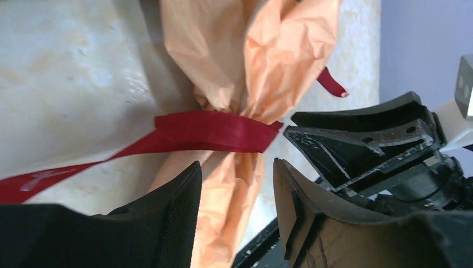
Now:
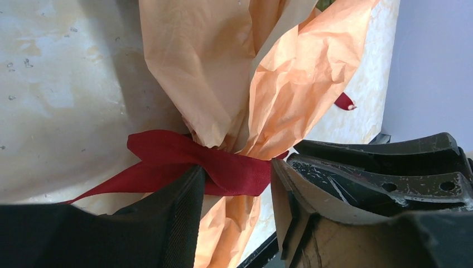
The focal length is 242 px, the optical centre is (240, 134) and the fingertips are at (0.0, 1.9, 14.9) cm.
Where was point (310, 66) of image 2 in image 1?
[295, 47]
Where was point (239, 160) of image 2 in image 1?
[242, 121]
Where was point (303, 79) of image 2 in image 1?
[291, 59]
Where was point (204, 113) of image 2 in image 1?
[212, 82]
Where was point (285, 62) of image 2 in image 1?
[272, 38]
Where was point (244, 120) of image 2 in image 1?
[244, 88]
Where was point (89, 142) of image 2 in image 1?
[123, 115]
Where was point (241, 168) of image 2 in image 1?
[246, 128]
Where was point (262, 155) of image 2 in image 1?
[262, 121]
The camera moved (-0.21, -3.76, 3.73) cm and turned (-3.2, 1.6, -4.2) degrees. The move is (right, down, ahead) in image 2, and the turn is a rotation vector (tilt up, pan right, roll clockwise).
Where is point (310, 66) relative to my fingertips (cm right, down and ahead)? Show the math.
Same point in image 1: (295, 47)
Lens distortion: small
Without the rotation = (295, 47) rotated by (3.2, -1.6, 4.2) degrees = (296, 36)
Parallax in y = 36 - 66 = -30 px
Pixels from centre = 36 - 134 = -98 px
Depth = (focal length * move down - pixels from centre * move ahead) / parallax = (242 * (-3.76) - (-98) * 3.73) / (-30) = (-909.92 - (-365.54)) / (-30) = -544.38 / (-30) = 18.1 cm
Right of the camera = (x - centre x) * depth / focal length = (310 - 240) * 18.1 / 242 = 5.2 cm
Down from the camera = (y - centre y) * depth / focal length = (66 - 134) * 18.1 / 242 = -5.1 cm
Offset = (right, down, depth) - fingertips = (5.2, -5.1, 18.1) - (0.0, 1.9, 14.9) = (5.2, -7.0, 3.2) cm
If I closed now, would that point be between the fingertips? no
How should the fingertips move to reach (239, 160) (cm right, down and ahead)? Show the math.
Same point in image 1: (242, 121)
Lens distortion: small
Without the rotation = (242, 121) rotated by (3.2, -1.6, 4.2) degrees = (237, 107)
Parallax in y = 107 - 160 = -53 px
Pixels from centre = 107 - 134 = -27 px
Depth = (focal length * move down - pixels from centre * move ahead) / parallax = (242 * (-3.76) - (-27) * 3.73) / (-53) = (-909.92 - (-100.71)) / (-53) = -809.21 / (-53) = 15.3 cm
Right of the camera = (x - centre x) * depth / focal length = (239 - 240) * 15.3 / 242 = -0.1 cm
Down from the camera = (y - centre y) * depth / focal length = (160 - 134) * 15.3 / 242 = 1.6 cm
Offset = (right, down, depth) - fingertips = (-0.1, 1.6, 15.3) - (0.0, 1.9, 14.9) = (-0.1, -0.3, 0.4) cm
If I closed now, would that point be between the fingertips? yes
